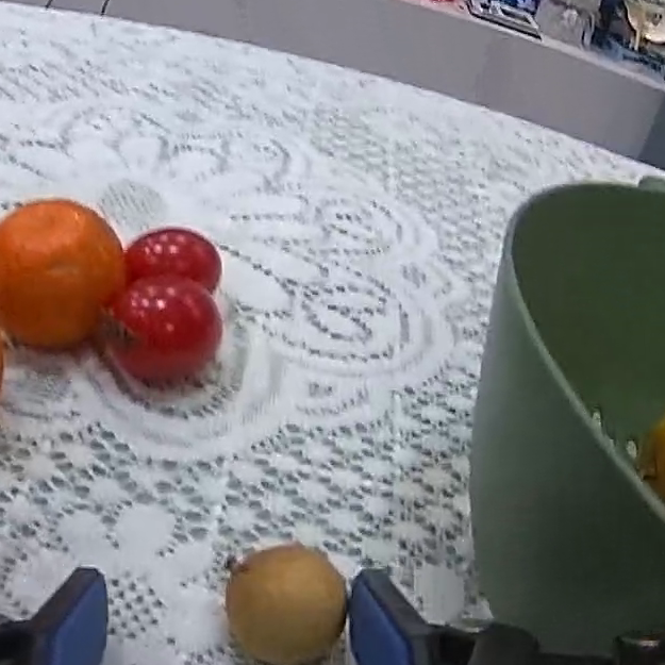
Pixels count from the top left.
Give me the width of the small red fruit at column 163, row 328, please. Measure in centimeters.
Approximately 3.3 centimeters.
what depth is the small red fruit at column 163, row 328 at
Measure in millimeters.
It's roughly 216 millimeters from the lens.
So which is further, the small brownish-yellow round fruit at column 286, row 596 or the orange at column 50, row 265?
Probably the orange.
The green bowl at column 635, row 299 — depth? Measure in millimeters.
I'd estimate 223 millimeters.
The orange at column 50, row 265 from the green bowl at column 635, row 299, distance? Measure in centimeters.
Looks like 17.5 centimeters.
